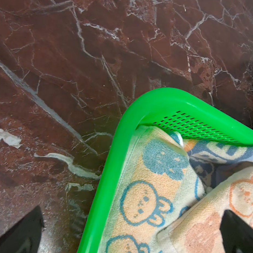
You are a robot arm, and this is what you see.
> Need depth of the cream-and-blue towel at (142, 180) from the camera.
That's 22.8 centimetres.
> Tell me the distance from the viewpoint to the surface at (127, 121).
Close to 17.9 centimetres.
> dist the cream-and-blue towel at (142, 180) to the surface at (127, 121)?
The distance is about 8.4 centimetres.
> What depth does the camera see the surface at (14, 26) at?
I'd say 22.5 centimetres.
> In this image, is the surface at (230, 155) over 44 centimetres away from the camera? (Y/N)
N
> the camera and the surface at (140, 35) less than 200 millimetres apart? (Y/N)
N
